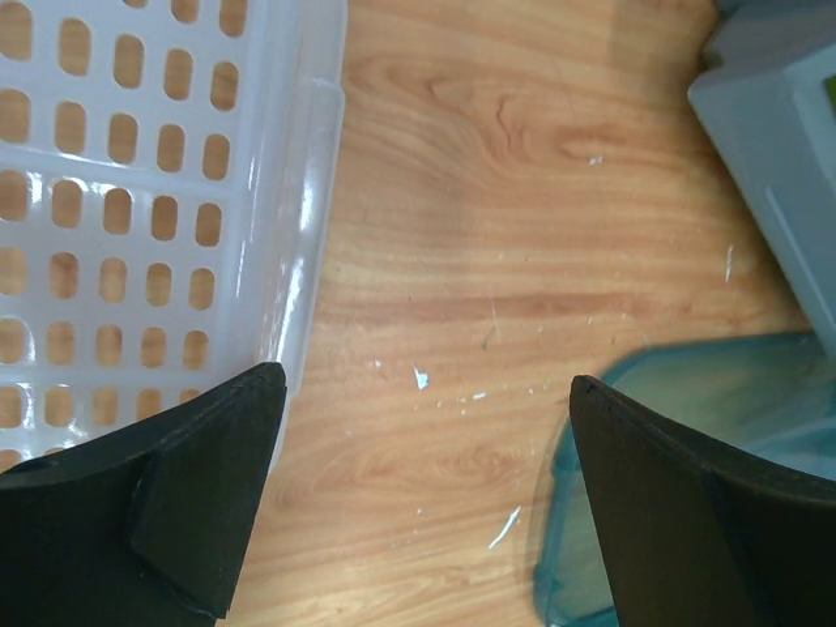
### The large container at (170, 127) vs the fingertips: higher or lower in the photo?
Higher.

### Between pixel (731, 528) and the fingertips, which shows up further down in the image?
Pixel (731, 528).

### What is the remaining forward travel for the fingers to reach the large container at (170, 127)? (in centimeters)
Around 10.0 cm.

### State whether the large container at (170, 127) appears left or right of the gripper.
Left.

